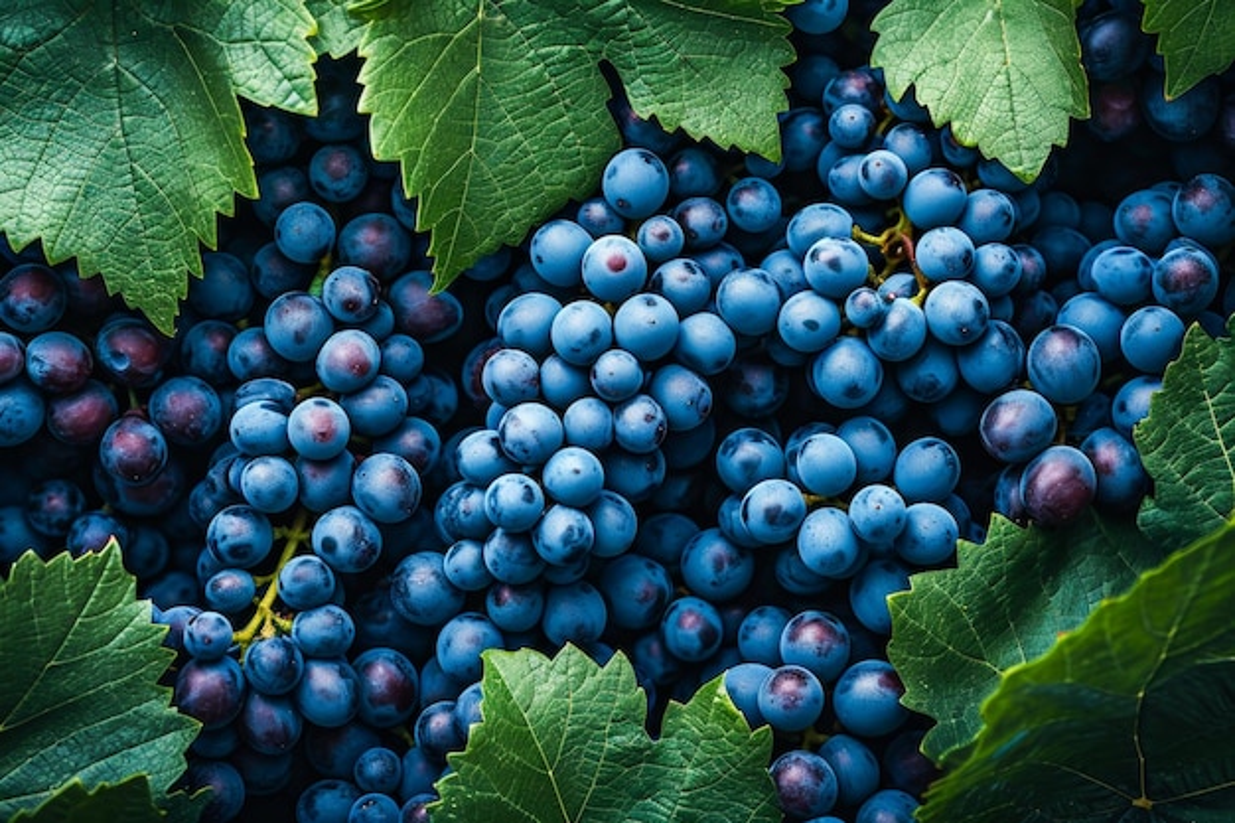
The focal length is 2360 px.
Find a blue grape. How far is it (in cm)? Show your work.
Position in the image: (1058, 486)
Edges: (1034, 520), (1080, 450)
Size in the image = √((1080 − 1034)² + (520 − 450)²) = 84 px
Physical size ≈ 1.6 cm
Depth = focal length × physical size / size in the image = 2360 × 1.6 / 84 = 45.0 cm
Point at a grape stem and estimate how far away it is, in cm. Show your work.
Position in the image: (267, 602)
Edges: (243, 650), (302, 510)
Size in the image = √((302 − 243)² + (650 − 510)²) = 152 px
Physical size ≈ 3.0 cm
Depth = focal length × physical size / size in the image = 2360 × 3.0 / 152 = 46.6 cm
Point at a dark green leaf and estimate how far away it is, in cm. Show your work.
Position in the image: (1003, 614)
Edges: (904, 697), (1123, 522)
Size in the image = √((1123 − 904)² + (697 − 522)²) = 280 px
Physical size ≈ 5.5 cm
Depth = focal length × physical size / size in the image = 2360 × 5.5 / 280 = 46.4 cm
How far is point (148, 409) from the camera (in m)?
0.480
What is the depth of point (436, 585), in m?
0.468
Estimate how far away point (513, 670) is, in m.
0.452
